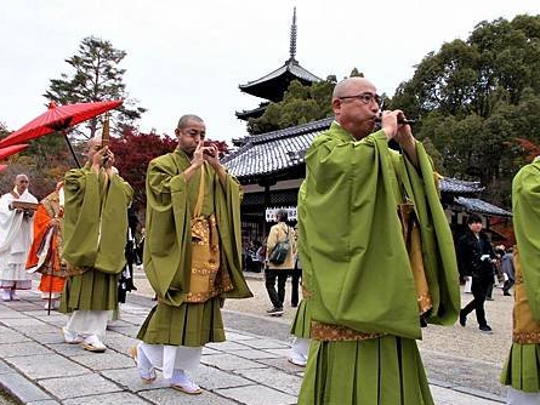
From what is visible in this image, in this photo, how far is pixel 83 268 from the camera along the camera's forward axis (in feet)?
18.0

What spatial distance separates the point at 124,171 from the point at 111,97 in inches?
620

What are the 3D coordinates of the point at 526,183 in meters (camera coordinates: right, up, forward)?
(1.61, 0.12, 3.72)

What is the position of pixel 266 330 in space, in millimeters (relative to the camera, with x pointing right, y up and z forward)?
(-49, -1703, 7718)

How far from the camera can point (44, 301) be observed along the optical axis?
29.8 feet

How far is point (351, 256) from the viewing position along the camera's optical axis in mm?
2634

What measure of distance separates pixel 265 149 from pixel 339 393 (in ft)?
77.1

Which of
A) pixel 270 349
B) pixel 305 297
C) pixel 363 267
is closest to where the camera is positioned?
pixel 363 267

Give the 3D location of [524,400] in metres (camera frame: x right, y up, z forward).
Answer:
(1.55, -1.21, 3.57)

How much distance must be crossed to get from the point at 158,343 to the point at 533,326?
2.44 m

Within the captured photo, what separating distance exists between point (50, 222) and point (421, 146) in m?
5.71

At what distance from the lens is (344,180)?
8.76ft

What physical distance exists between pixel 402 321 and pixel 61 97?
4036 centimetres

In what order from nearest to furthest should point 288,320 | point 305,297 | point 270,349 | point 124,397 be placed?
point 124,397 → point 305,297 → point 270,349 → point 288,320

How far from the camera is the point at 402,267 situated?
2.59 m

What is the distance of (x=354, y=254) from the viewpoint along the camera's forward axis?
103 inches

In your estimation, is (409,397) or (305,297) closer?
(409,397)

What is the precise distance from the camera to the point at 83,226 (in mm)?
5480

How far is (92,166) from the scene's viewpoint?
5677mm

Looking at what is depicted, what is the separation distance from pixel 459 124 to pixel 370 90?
27423 millimetres

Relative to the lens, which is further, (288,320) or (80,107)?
(288,320)

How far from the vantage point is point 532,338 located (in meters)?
3.59

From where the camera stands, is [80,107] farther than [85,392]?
Yes
